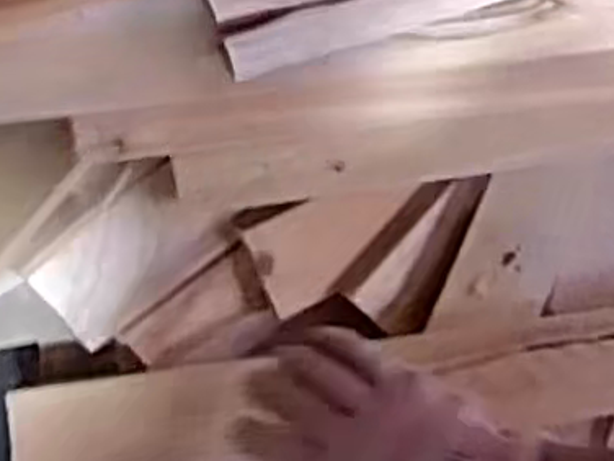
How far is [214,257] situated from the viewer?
0.680 m

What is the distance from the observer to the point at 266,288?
694 mm

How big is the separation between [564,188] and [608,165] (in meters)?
0.035

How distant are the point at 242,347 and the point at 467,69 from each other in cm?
23.9

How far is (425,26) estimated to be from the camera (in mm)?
587

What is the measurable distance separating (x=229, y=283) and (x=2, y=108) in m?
0.185

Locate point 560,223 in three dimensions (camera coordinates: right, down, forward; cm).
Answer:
(17.3, -0.5, 70.2)

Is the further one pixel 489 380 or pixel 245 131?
pixel 489 380

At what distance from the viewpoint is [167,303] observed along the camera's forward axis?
678 millimetres

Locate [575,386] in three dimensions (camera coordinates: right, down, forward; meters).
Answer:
(0.178, 0.103, 0.687)

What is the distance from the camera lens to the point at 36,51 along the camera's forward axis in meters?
0.577

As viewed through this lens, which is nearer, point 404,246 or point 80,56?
point 80,56

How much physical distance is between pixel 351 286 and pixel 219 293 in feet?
0.290

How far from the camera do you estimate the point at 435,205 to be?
70.5 centimetres

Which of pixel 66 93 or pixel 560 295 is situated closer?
pixel 66 93

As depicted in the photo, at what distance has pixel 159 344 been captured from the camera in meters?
0.683

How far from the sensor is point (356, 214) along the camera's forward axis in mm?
697

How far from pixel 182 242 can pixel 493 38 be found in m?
0.233

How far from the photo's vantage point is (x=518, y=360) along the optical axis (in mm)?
687

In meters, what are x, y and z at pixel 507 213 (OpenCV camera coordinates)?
(0.134, -0.011, 0.694)

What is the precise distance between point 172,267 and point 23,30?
17.8 cm
